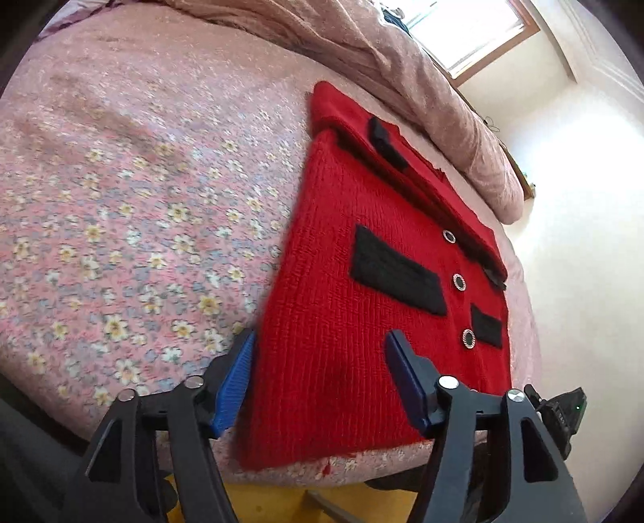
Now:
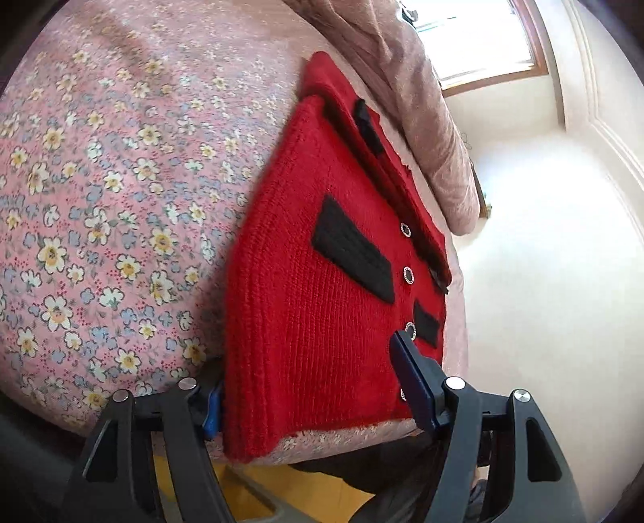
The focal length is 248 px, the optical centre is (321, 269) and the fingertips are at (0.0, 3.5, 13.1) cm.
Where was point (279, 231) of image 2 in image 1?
[313, 272]
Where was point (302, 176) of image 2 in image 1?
[329, 214]
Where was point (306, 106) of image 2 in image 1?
[319, 144]
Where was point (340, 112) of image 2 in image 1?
[354, 139]
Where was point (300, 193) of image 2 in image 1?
[330, 231]
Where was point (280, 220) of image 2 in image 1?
[313, 262]
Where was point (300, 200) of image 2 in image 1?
[330, 237]
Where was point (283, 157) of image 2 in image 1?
[306, 201]
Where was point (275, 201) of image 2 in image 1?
[305, 247]
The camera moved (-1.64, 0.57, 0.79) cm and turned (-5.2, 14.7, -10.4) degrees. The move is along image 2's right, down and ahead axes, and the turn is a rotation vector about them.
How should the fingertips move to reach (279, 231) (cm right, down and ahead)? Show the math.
Match in image 1: (313, 272)
Lens distortion: small
With the camera's turn undone = (313, 272) rotated by (5.2, -14.7, 10.4) degrees = (249, 242)
Shift in x = 249 - 279 = -30 px
Pixels from centre = 249 - 321 = -72 px
Depth = (focal length × move right - pixels from centre × move ahead) / shift = (248 × (-1.64) - (-72) × 0.79) / (-30) = (-406.72 - (-56.88)) / (-30) = -349.84 / (-30) = 11.7 cm
Right of the camera = (x - centre x) × depth / focal length = (279 - 321) × 11.7 / 248 = -2.0 cm
Down from the camera = (y - centre y) × depth / focal length = (231 - 269) × 11.7 / 248 = -1.8 cm
Offset = (right, down, depth) - fingertips = (-2.0, -1.8, 11.7) - (0.0, 3.5, 13.1) = (-2.0, -5.3, -1.4) cm
Is that point where the fingertips would close? no
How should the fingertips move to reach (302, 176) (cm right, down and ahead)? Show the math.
Match in image 1: (329, 214)
Lens distortion: small
With the camera's turn undone = (329, 214) rotated by (5.2, -14.7, 10.4) degrees = (277, 185)
Shift in x = 277 - 302 = -25 px
Pixels from centre = 277 - 321 = -44 px
Depth = (focal length × move right - pixels from centre × move ahead) / shift = (248 × (-1.64) - (-44) × 0.79) / (-25) = (-406.72 - (-34.76)) / (-25) = -371.96 / (-25) = 14.9 cm
Right of the camera ≈ -1.2 cm
Down from the camera ≈ -5.9 cm
Offset = (right, down, depth) - fingertips = (-1.2, -5.9, 14.9) - (0.0, 3.5, 13.1) = (-1.2, -9.4, 1.8) cm
Is that point where the fingertips would close? no
